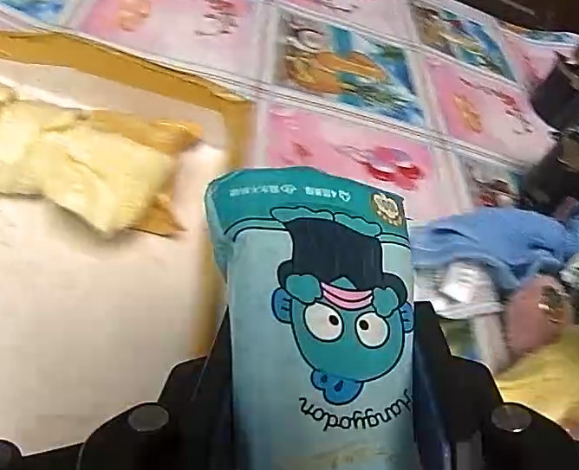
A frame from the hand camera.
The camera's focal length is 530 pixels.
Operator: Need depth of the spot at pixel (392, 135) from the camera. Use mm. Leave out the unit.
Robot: 396
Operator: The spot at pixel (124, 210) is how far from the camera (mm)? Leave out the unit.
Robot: 229
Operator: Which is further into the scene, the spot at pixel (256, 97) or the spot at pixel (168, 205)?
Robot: spot at pixel (256, 97)
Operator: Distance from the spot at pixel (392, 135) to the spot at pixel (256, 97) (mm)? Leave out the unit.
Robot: 107
